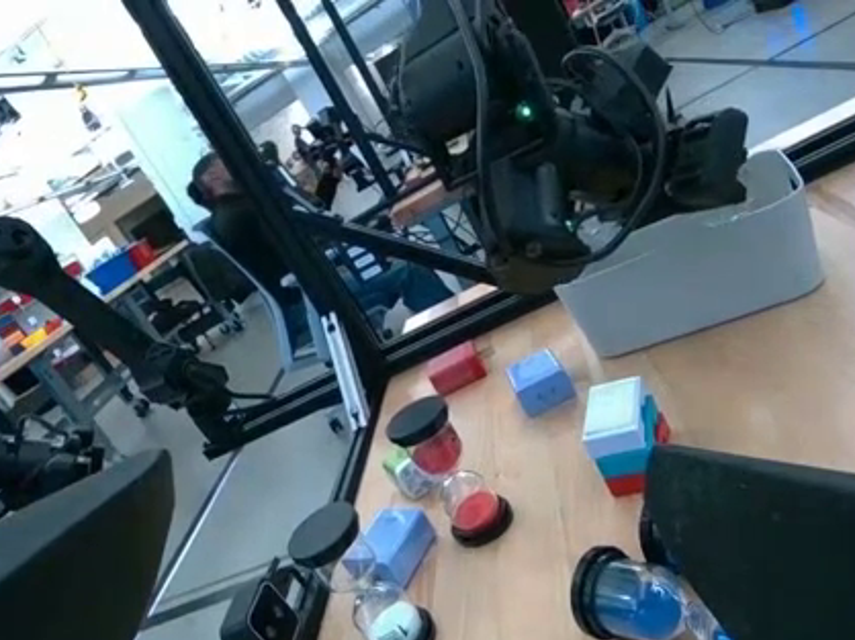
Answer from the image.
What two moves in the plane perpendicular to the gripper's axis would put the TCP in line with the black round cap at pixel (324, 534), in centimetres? left 2.8 cm; down 17.0 cm
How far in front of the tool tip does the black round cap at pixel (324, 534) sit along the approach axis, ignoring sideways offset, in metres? 0.228 m
